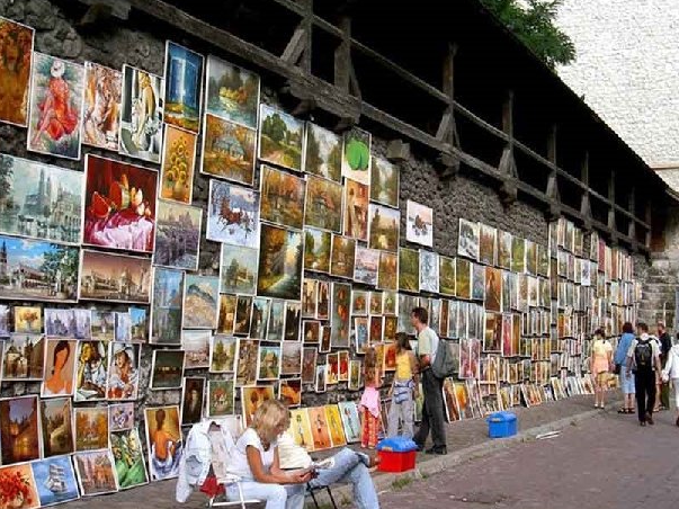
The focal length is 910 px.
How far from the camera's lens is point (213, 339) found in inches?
339

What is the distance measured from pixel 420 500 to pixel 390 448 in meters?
0.84

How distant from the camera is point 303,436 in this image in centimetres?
975

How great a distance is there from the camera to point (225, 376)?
873cm

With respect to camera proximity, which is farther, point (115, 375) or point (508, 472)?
point (508, 472)

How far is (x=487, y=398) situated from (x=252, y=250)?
7.16 m

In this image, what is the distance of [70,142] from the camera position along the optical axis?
23.3ft

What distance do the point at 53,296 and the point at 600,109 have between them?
30.5 m

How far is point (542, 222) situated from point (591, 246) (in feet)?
12.2

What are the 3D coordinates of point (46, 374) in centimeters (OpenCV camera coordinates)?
(-219, 90, 684)

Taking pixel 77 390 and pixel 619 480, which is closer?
pixel 77 390

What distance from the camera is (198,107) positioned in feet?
27.9

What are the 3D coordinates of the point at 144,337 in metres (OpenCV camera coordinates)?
(-1.66, 0.71, 7.79)

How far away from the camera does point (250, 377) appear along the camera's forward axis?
9080 mm

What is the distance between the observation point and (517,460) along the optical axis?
10.1 metres

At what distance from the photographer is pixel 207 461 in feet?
18.7

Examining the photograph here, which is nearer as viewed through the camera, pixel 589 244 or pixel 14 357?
pixel 14 357

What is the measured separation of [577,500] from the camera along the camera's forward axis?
7564 millimetres

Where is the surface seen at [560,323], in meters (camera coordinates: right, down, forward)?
(4.60, 1.44, 19.00)

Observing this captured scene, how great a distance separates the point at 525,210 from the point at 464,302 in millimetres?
3601

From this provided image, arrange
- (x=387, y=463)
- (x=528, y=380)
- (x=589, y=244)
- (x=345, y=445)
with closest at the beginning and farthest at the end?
(x=387, y=463)
(x=345, y=445)
(x=528, y=380)
(x=589, y=244)

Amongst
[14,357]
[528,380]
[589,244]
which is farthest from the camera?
[589,244]

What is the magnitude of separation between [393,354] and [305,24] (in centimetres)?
449
